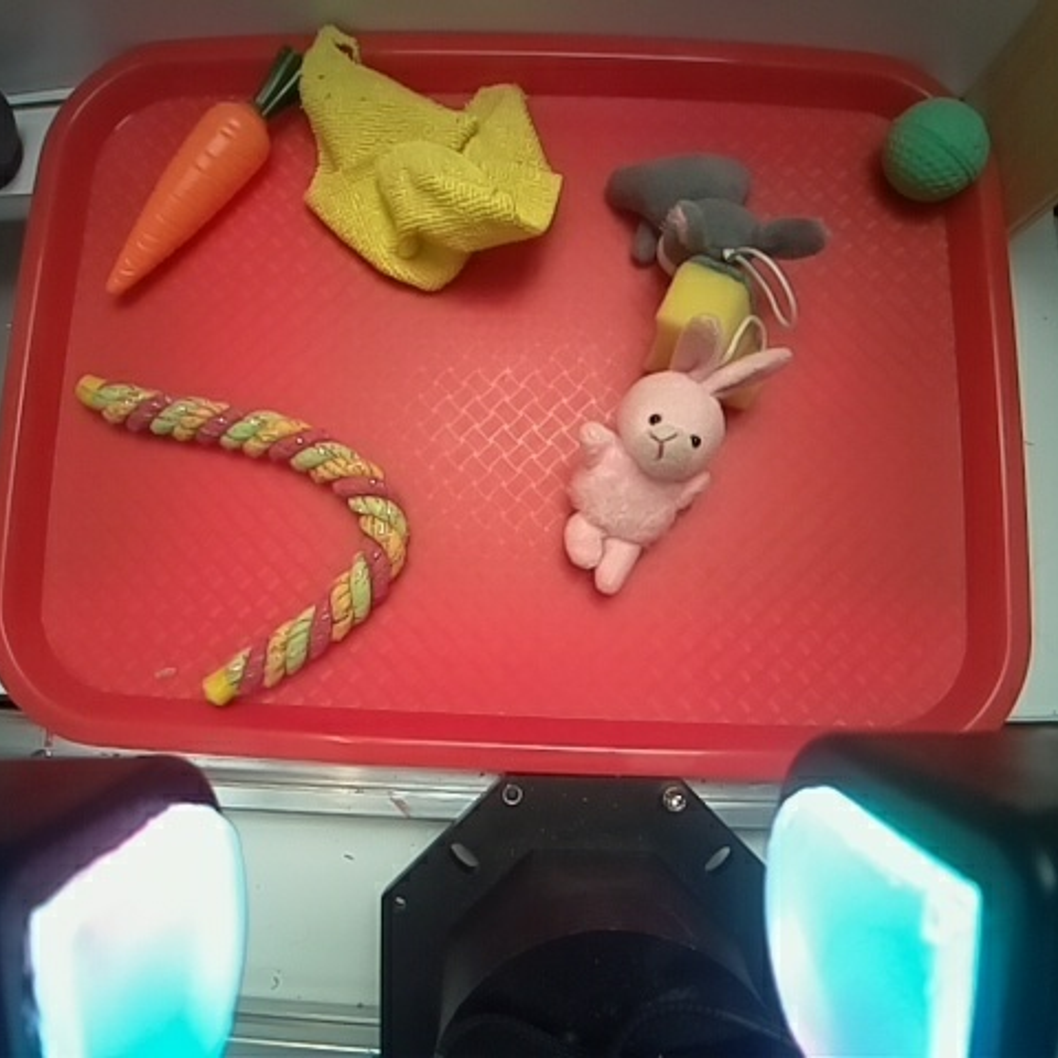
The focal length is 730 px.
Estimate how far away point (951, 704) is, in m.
0.282
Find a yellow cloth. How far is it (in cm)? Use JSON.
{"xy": [424, 186], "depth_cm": 27.2}
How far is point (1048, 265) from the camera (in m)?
0.307
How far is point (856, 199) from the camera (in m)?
0.309
